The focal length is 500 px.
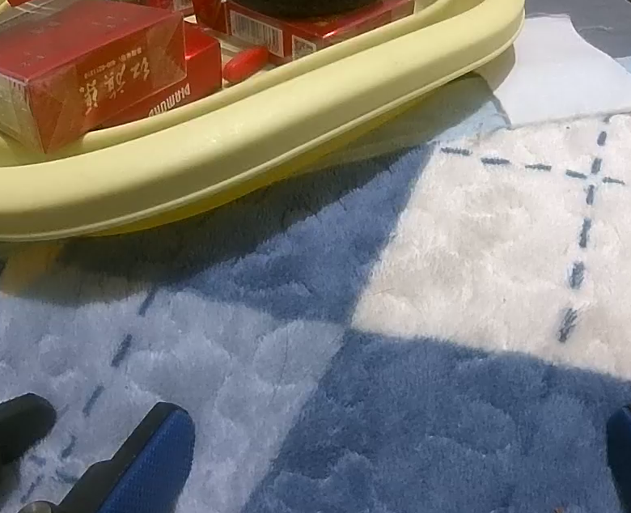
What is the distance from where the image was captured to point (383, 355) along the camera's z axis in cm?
11.9

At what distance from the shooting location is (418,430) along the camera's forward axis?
107 millimetres

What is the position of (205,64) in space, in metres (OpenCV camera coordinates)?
(-0.036, -0.060, 0.150)

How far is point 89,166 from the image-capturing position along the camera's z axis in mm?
109

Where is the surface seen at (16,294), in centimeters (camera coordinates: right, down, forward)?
(-8.8, 1.0, 13.0)

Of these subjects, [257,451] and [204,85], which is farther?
[204,85]

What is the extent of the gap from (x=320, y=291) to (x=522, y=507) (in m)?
0.071

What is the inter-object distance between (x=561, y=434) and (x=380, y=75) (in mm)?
102

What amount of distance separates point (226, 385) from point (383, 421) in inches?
1.48

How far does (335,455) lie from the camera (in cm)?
10.5

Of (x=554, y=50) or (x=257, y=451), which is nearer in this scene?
(x=257, y=451)

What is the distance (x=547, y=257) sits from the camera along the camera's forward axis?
0.126 metres

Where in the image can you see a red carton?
[73, 78]

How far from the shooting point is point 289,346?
0.403 feet

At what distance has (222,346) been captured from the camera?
12.3 centimetres

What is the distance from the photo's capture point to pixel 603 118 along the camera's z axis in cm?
14.8

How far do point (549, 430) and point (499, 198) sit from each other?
66 mm
